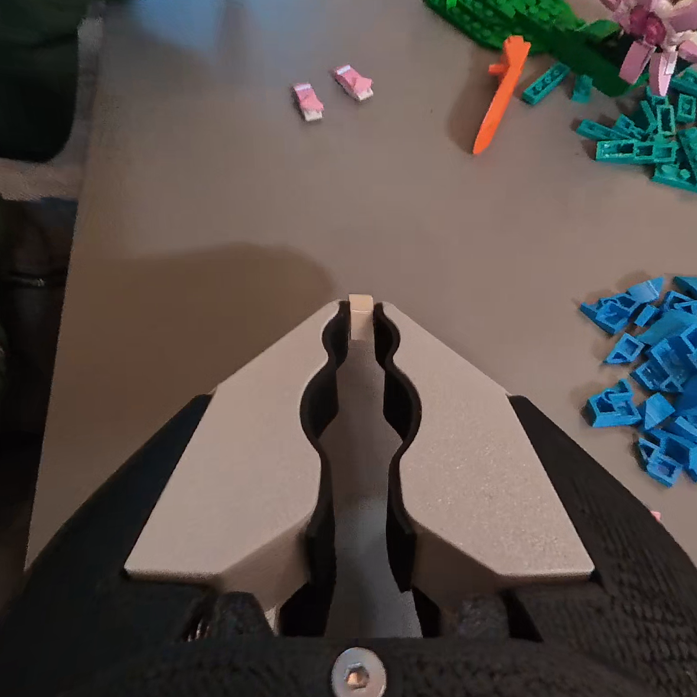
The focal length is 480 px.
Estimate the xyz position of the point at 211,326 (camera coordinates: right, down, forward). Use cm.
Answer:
(-5.1, -0.8, 18.1)

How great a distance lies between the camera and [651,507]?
0.150m

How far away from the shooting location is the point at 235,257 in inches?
7.66

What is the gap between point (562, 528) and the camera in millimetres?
69

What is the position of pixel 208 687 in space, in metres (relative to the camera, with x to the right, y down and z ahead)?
(-0.014, 0.035, 0.050)

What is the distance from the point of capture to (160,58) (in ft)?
0.815

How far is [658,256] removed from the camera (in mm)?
193

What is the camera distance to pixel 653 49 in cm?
19.8

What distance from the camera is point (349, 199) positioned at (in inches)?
8.16

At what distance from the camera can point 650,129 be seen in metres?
0.216

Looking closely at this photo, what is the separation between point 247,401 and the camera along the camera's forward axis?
0.313 ft

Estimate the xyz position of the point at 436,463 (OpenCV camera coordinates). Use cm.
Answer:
(1.5, 1.9, 8.0)
